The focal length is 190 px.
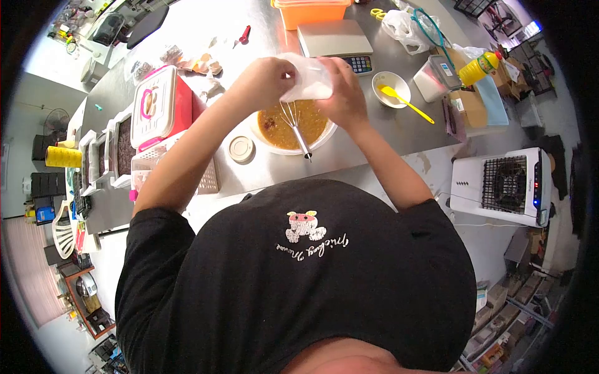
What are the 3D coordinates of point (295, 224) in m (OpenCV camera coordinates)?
(0.002, 0.037, 0.211)

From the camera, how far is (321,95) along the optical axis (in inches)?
12.54

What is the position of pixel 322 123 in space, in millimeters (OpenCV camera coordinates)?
(78, -183, 493)

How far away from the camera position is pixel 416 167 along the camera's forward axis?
1.335m

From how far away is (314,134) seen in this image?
491mm

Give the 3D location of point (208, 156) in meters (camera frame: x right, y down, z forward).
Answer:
(-0.108, -0.044, 0.224)

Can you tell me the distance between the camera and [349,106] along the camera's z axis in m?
0.292

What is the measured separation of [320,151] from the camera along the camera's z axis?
0.654 m

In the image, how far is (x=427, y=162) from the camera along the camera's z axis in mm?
1313

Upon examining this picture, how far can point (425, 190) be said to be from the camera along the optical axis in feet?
0.969

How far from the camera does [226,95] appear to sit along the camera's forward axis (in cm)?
20.2

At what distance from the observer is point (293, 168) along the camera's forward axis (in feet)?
2.089
